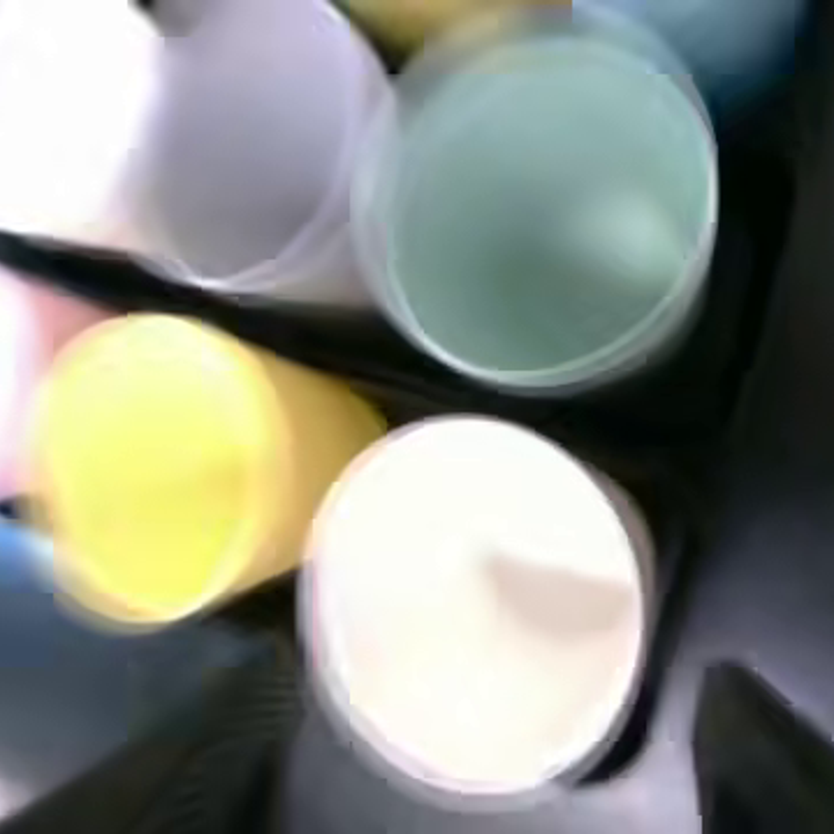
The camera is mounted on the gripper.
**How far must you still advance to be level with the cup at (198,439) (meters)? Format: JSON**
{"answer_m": 0.091}

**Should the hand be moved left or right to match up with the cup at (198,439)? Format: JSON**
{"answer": "left"}

